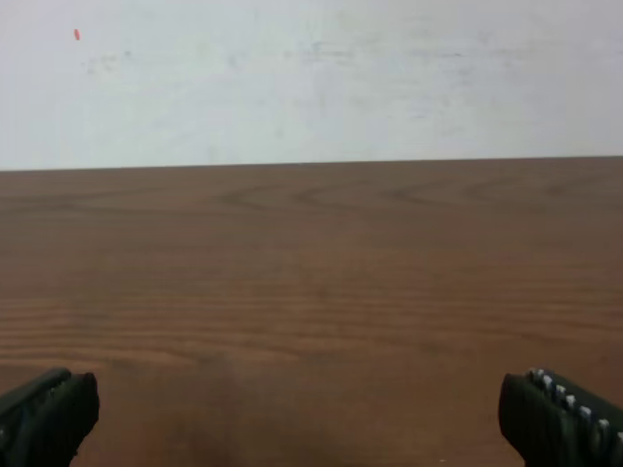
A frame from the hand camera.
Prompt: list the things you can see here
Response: a brown wood-grain surface, a scuffed white surface with a small red mark, and two black gripper fingers.

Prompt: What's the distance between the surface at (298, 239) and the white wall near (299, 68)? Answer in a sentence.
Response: Taking depth into account, the surface at (298, 239) and the white wall near (299, 68) are 233 millimetres apart.

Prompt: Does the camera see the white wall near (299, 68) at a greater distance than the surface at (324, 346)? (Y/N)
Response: Y.

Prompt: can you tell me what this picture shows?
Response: it's a close view of a dark brown wood-grain surface with a scuffed whitish surface beyond it, and two black gripper fingers poking in at the bottom corners.

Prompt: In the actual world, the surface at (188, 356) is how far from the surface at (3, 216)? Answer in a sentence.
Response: The surface at (3, 216) lies at a distance from the surface at (188, 356) of about 321 millimetres.

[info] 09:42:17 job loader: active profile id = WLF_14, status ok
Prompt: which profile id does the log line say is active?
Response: the active profile id is WLF_14.

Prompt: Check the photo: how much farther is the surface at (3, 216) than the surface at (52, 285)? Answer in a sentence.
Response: The depth gap between the surface at (52, 285) and the farther surface at (3, 216) is 103 millimetres.

